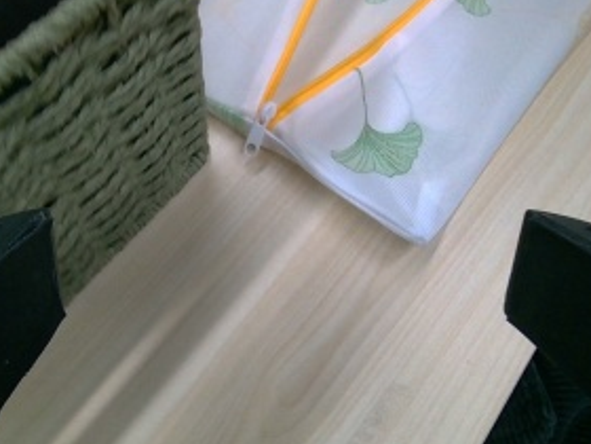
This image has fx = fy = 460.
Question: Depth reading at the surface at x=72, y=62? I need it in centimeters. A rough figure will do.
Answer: 12

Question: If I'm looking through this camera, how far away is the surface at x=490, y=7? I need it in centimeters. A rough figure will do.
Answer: 28

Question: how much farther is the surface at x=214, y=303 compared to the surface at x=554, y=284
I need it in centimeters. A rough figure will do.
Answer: 12

